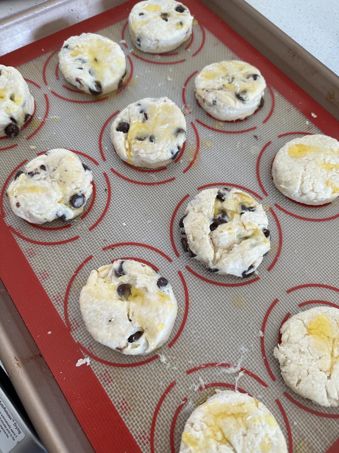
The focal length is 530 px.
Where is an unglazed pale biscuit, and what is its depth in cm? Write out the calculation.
Pixel: (129, 307)
Opposite edges: (88, 277), (168, 336)
Span in the image = √((168 - 88)² + (336 - 277)²) = 99 px
True span ≈ 6.2 cm
Distance from the camera = focal length × true span / span in the image = 530 × 6.2 / 99 = 33.2 cm
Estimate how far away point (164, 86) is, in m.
0.436
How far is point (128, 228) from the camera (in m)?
0.376
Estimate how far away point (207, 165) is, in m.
0.403
